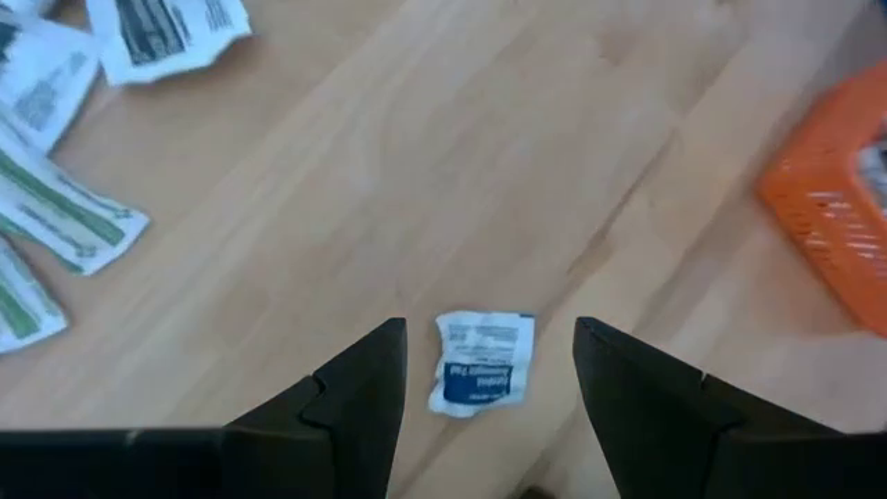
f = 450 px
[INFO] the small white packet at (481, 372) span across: 4 centimeters
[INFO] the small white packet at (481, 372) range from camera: 20 centimeters
